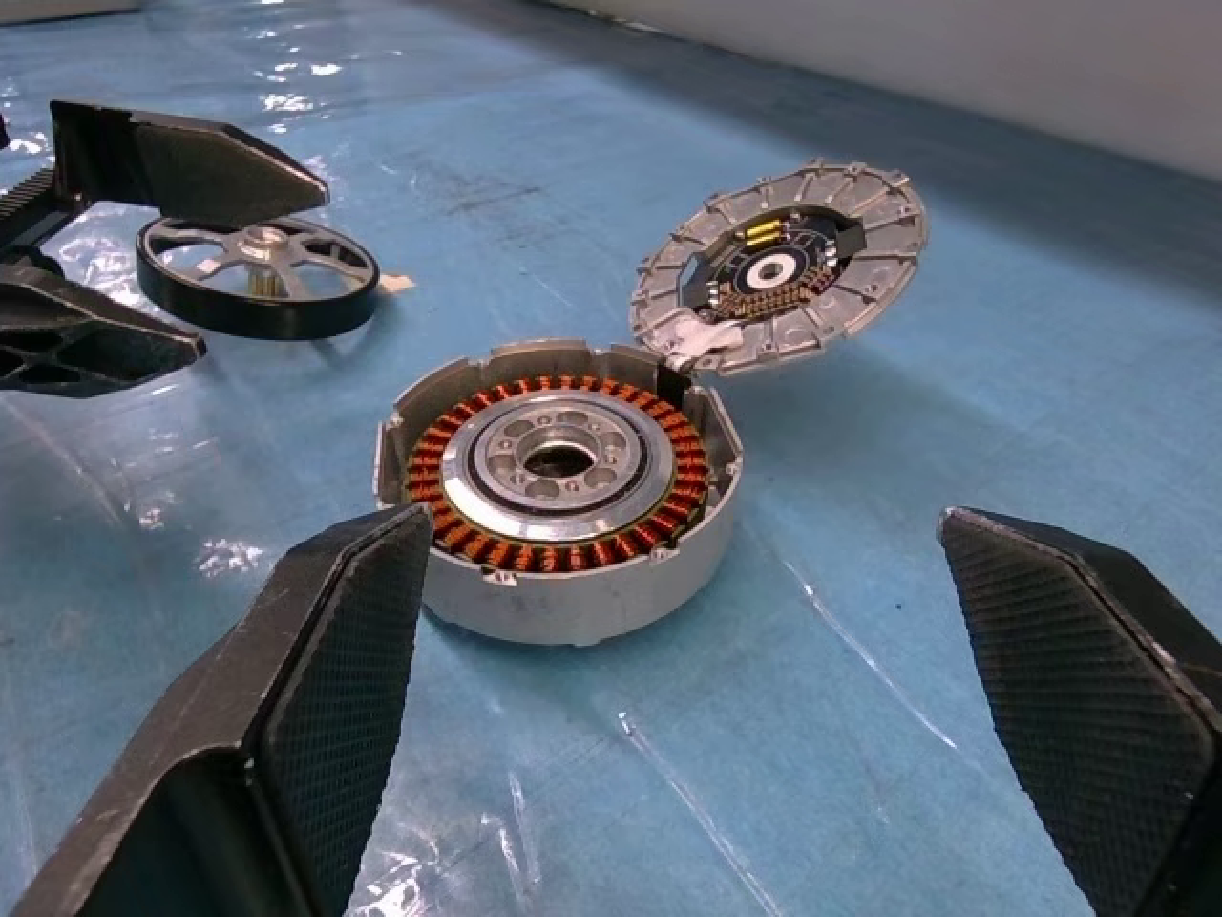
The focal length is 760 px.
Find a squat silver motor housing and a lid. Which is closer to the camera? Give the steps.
Squat silver motor housing: pixel (579, 610), depth ≈ 17.0 cm
Lid: pixel (787, 262), depth ≈ 23.3 cm
Depths: 17.0 < 23.3
Answer: squat silver motor housing
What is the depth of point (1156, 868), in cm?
6.2
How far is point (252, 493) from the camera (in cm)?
22.8
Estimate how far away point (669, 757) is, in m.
0.167
